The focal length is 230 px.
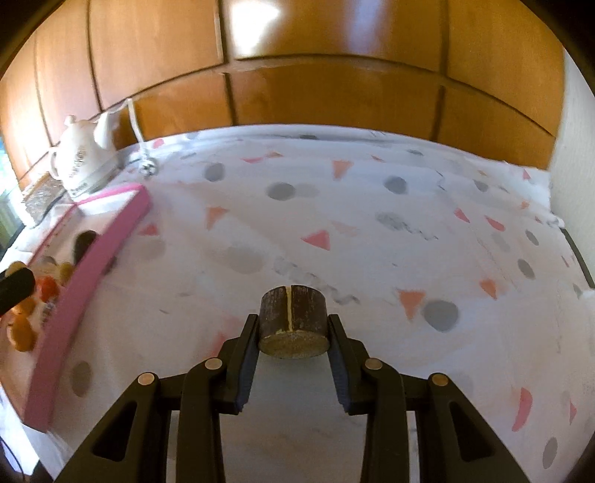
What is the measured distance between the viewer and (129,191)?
0.764 feet

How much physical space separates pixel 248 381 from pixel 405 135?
1.448ft

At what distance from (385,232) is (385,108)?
27.6 centimetres

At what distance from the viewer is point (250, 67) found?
29.2 centimetres

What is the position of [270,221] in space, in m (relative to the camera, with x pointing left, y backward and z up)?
(0.021, -0.215, 0.036)

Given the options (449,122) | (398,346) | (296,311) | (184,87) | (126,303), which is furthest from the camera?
(184,87)

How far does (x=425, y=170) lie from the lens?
0.773ft

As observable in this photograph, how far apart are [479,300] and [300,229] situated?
17.4 cm

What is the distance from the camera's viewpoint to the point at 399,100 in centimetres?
29.5

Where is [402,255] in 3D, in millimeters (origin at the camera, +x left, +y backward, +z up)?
(-94, -180, 3)

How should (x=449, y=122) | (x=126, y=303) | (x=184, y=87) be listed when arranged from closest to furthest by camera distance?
(x=126, y=303) → (x=449, y=122) → (x=184, y=87)

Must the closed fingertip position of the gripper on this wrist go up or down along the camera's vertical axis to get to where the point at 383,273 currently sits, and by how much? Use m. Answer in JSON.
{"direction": "up", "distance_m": 0.025}

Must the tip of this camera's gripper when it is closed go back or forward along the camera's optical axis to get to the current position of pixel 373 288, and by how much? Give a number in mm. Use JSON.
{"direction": "forward", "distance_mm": 30}

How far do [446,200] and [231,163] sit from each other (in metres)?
0.277

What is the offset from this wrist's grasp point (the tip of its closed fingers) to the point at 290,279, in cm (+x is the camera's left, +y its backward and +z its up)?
(0.2, -3.9, 2.2)

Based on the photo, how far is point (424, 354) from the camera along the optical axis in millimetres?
120

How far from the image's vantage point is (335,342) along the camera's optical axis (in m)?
0.092

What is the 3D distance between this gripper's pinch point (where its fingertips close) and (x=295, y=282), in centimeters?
4.1

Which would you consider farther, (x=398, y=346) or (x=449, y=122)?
(x=449, y=122)

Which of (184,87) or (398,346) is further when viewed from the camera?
(184,87)

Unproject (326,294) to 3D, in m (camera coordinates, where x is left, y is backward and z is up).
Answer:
(-0.024, -0.157, -0.025)

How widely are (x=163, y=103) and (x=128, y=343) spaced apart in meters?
0.468

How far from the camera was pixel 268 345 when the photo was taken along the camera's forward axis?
0.324 feet

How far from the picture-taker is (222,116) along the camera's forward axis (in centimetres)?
36.4

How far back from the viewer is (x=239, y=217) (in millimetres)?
219

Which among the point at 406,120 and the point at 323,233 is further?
the point at 406,120

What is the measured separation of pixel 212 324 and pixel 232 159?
8.47 inches
